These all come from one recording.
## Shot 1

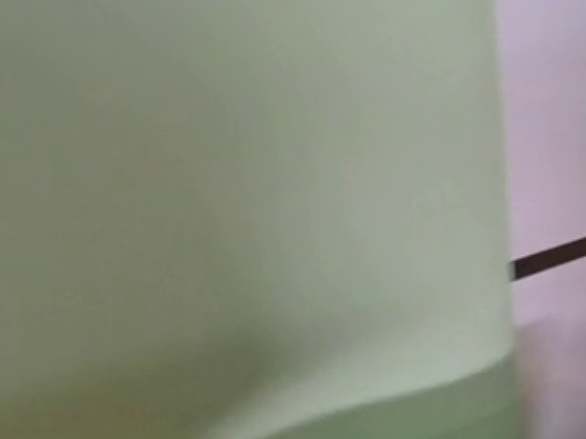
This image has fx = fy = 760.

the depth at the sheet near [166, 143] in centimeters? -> around 10.2 cm
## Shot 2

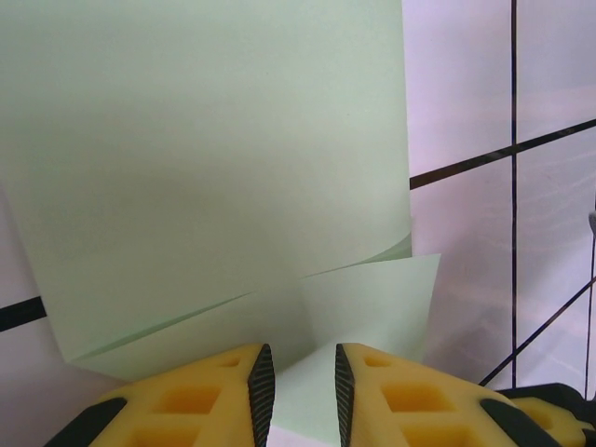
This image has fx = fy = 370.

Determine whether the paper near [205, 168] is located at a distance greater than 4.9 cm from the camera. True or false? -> true
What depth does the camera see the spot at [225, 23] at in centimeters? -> around 7.7 cm
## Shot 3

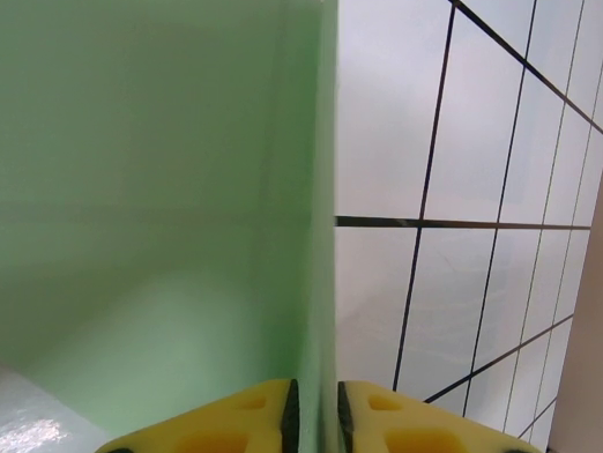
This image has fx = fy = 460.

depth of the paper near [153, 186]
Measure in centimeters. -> around 11.2 cm
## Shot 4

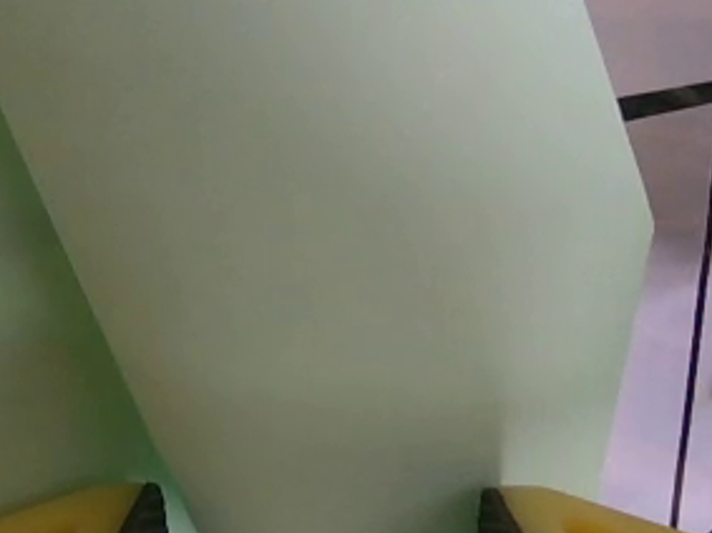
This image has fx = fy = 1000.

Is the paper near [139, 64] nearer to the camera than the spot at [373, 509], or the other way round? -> the paper near [139, 64]
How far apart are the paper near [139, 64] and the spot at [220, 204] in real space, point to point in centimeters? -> around 1.3 cm
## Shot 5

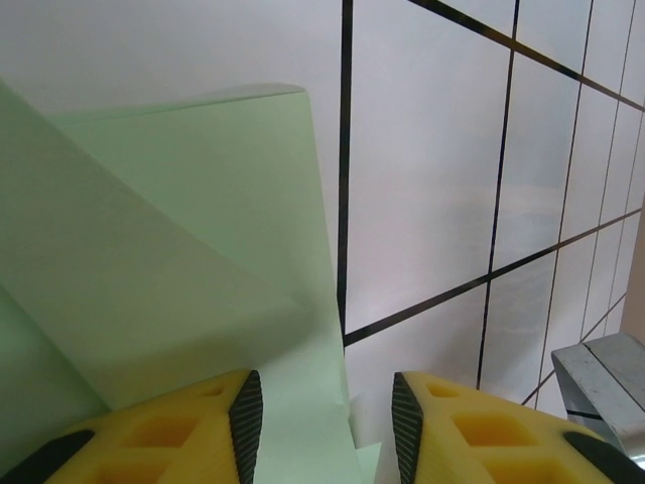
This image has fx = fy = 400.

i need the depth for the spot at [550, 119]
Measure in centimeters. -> around 20.6 cm
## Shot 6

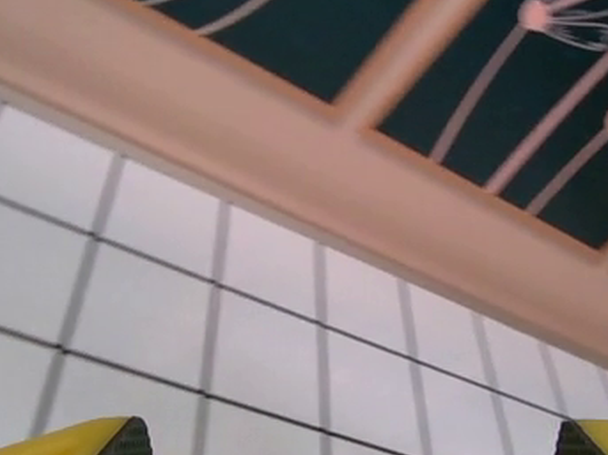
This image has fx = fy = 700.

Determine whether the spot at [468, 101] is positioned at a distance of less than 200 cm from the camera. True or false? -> true
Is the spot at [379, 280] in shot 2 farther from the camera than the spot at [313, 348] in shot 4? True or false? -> true
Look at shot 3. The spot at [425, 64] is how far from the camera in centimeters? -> around 19.3 cm
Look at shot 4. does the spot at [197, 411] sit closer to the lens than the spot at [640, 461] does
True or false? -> true
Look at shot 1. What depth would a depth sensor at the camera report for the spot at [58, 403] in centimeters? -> around 9.9 cm
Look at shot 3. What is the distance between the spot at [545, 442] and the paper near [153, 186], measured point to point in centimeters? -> around 58.8 cm
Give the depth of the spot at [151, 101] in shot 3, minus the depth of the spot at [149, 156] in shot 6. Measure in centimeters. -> -50.4 cm
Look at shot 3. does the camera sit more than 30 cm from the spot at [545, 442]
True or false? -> true
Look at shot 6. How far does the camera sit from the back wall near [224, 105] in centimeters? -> around 60.9 cm
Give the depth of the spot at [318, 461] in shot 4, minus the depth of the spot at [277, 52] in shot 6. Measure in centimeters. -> -48.2 cm
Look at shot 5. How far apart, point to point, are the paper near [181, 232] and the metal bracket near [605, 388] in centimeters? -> around 12.3 cm
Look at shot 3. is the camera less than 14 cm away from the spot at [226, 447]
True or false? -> true
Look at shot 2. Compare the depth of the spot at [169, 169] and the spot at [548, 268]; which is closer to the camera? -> the spot at [169, 169]
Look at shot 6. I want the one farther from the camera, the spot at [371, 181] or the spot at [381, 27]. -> the spot at [371, 181]
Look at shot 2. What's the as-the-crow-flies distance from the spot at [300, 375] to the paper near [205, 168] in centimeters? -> around 6.2 cm
